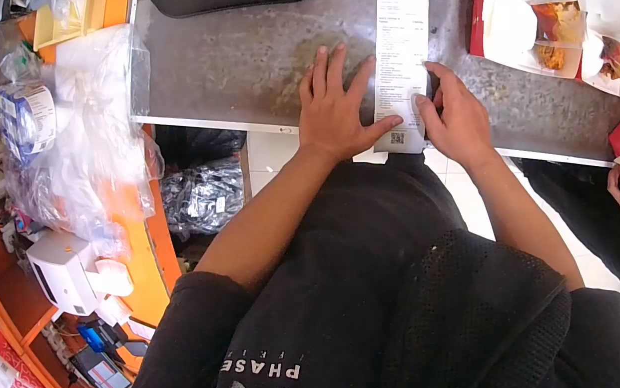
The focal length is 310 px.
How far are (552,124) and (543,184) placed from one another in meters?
0.722

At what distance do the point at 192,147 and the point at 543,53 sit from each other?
1.283 meters

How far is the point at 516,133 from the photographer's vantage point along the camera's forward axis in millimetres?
429

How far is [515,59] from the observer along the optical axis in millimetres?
377

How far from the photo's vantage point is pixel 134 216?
564 millimetres

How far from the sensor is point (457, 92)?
36.4 centimetres

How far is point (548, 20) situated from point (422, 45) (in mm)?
211

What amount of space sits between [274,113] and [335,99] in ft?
0.352

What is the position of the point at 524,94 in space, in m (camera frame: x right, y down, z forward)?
(0.350, -0.159, 0.399)

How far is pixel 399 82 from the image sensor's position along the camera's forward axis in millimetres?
429

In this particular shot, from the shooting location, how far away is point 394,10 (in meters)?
0.385

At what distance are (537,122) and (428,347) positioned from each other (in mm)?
452

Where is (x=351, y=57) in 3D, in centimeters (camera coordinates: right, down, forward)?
(5.8, -20.2, 42.4)

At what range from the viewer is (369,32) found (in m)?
0.403

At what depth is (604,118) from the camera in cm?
38.0

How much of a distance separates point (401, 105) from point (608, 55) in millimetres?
390

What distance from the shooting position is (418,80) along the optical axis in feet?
1.379

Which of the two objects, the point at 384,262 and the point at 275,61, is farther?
the point at 275,61

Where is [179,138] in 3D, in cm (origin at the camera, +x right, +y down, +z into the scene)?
(-59.6, -23.0, 128.7)
